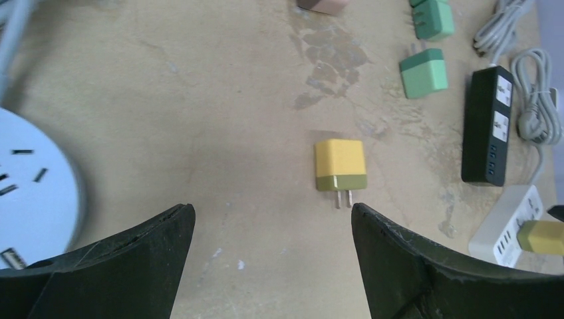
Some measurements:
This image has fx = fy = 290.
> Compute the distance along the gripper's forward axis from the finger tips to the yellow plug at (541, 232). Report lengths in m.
Approximately 0.093 metres.
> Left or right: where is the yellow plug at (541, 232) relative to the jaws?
Right.
